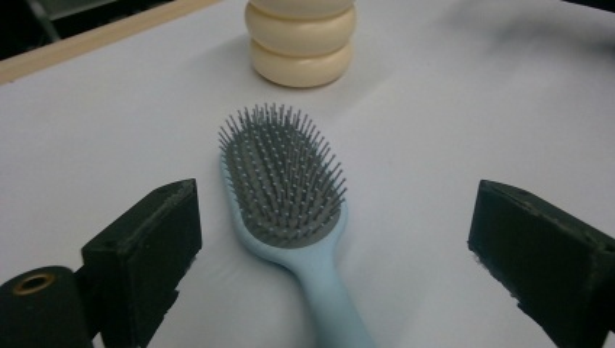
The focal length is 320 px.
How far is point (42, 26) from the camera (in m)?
1.258
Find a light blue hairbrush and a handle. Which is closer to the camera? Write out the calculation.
Light blue hairbrush: at (280, 168), depth ≈ 20.3 cm
Handle: at (340, 326), depth ≈ 15.3 cm
Comparison: 15.3 < 20.3
Closer to the camera: handle
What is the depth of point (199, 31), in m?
0.376
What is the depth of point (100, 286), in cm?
6.1
